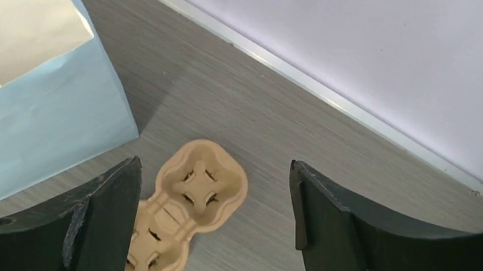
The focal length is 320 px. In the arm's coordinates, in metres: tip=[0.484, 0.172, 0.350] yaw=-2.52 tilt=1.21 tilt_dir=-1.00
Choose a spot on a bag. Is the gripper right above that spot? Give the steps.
Bag: at (42, 104)
Spot straight below the gripper: (187, 211)
Gap right in the image ≈ -0.124 m
Gap up in the image ≈ 0.068 m
Image right, in the arm's axes = (cos(yaw), sin(yaw)) = (cos(-2.52), sin(-2.52)) = (-0.813, -0.582)
Image up, in the arm's axes = (-sin(yaw), cos(yaw)) = (0.582, -0.813)
Move = gap right × image right + gap up × image up = -0.124 × (-0.813, -0.582) + 0.068 × (0.582, -0.813) = (0.140, 0.017) m
Target = tip + move = (0.484, 0.172) + (0.140, 0.017) = (0.624, 0.189) m
Distance to move = √(0.140² + 0.017²) = 0.141 m
Lined up (within 0.02 m)? 0.141 ≥ 0.02, so no
